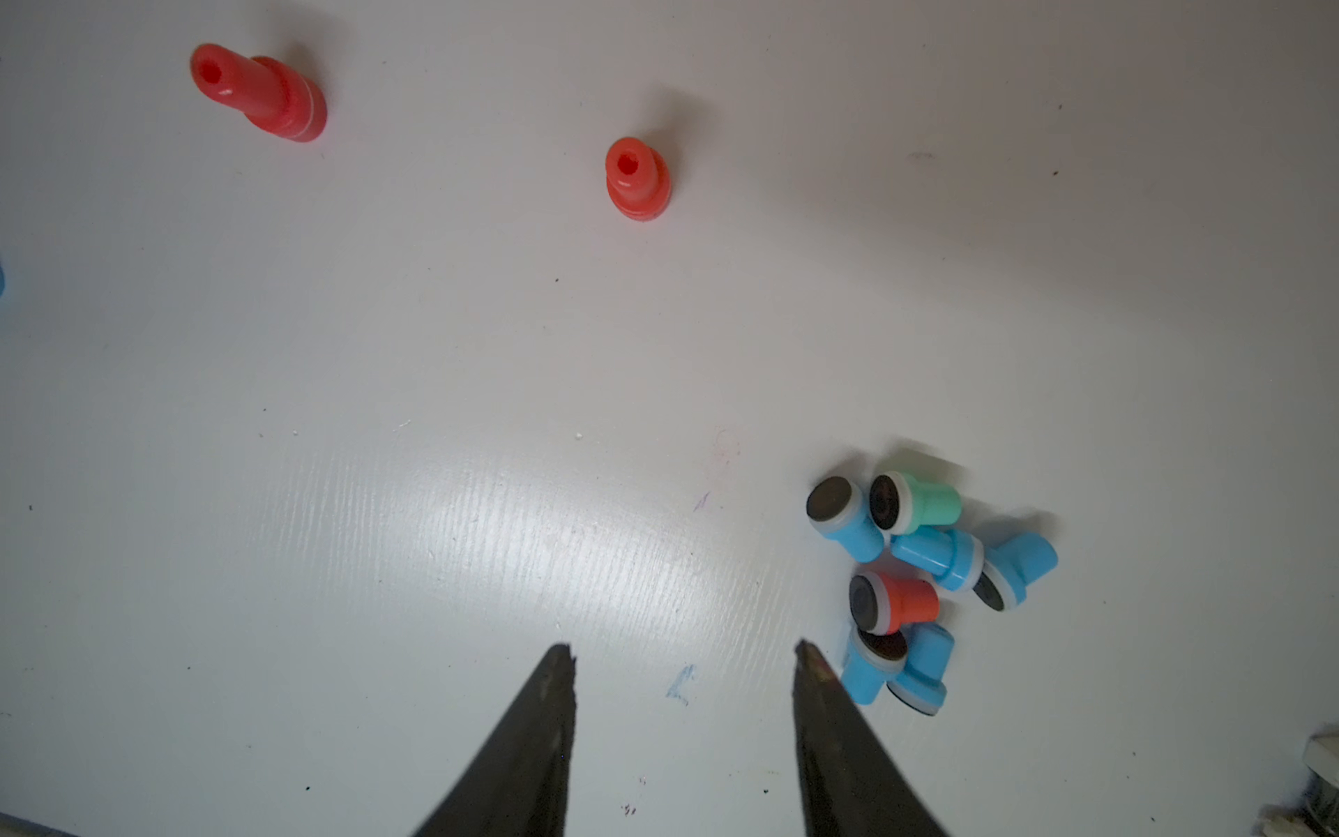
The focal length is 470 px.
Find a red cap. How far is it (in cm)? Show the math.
Position in the image: (258, 85)
Endpoints: (245, 113), (276, 60)
Span in pixels = sqrt((276 - 245)^2 + (113 - 60)^2) = 61 px
True span ≈ 2.5 cm
Depth = focal length * true span / span in pixels = 470 * 2.5 / 61 = 19.3 cm
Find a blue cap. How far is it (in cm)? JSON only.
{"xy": [918, 687], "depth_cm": 22.1}
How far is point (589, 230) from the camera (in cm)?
20.8
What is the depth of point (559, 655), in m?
0.09
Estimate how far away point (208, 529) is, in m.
0.24
